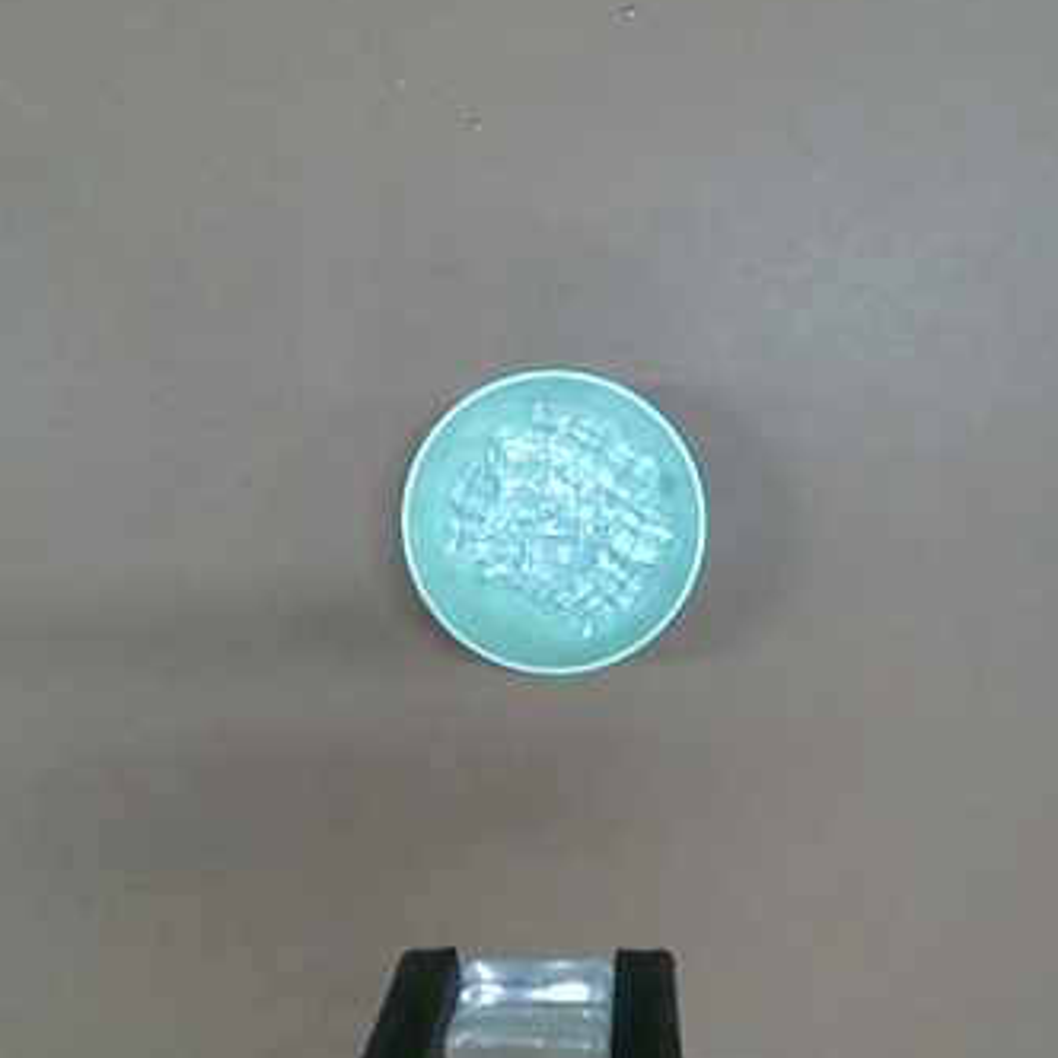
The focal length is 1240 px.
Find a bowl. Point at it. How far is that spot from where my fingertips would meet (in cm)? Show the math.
Where the fingertips would meet: at (534, 1018), depth ≈ 16.4 cm
Bowl: at (549, 521), depth ≈ 57.2 cm
Forward = object depth - fingertip depth = 57.2 - 16.4 = 40.8 cm
Right of the fingertips ≈ -2.0 cm
Down from the fingertips ≈ -8.2 cm
Straight-line distance = sqrt(forward^2 + right^2 + down^2) = sqrt(40.8^2 + (-2.0)^2 + (-8.2)^2) = 41.7 cm
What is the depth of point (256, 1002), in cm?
63.4
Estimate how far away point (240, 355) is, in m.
0.592
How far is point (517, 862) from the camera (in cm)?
62.0
